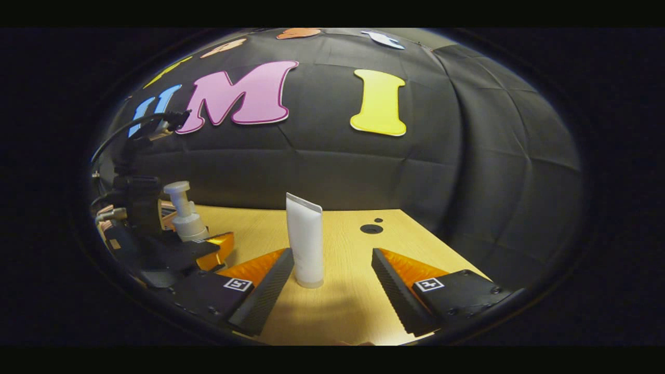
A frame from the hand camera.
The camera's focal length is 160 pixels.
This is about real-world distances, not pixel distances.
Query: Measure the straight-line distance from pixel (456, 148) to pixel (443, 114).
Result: 0.169 m
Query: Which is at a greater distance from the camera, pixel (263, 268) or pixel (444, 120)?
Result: Pixel (444, 120)
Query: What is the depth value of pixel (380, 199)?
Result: 0.521 m
